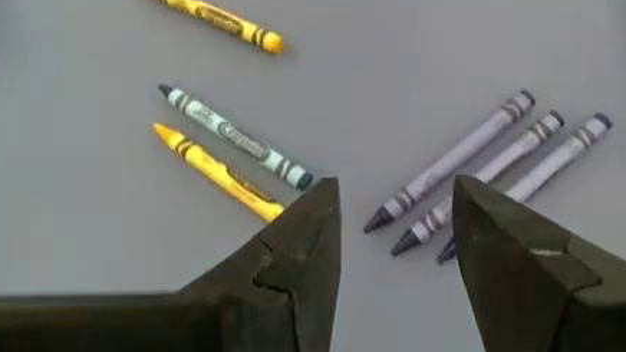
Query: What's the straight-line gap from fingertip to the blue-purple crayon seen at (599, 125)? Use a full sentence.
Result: The blue-purple crayon seen at (599, 125) is located 129 millimetres from the end effector's fingertips.
